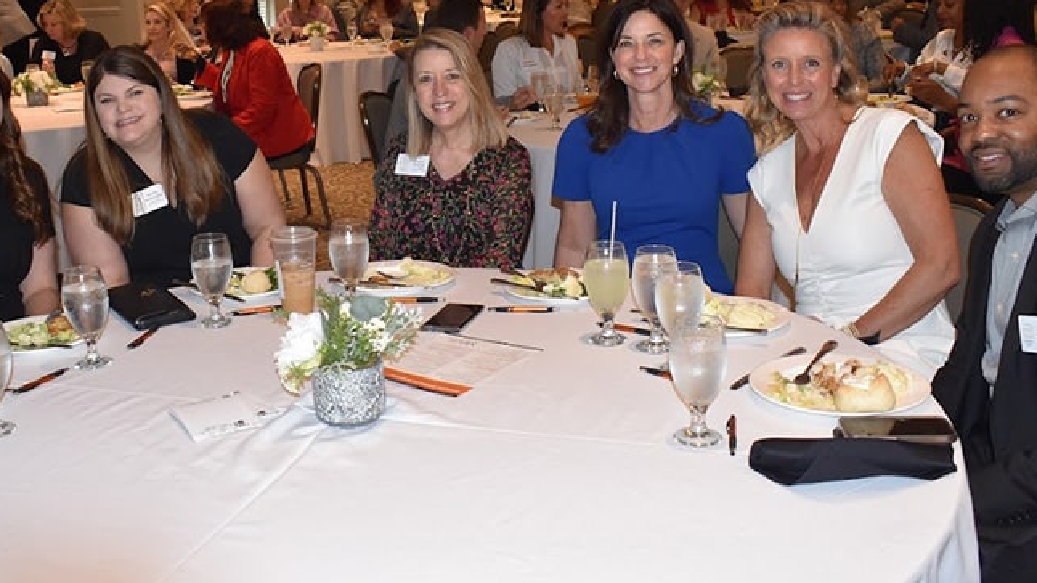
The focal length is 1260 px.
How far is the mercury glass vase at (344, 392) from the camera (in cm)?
183.5
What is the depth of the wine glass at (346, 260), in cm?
235.2
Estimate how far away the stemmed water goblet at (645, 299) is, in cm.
202.1
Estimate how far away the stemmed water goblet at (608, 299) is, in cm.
213.7
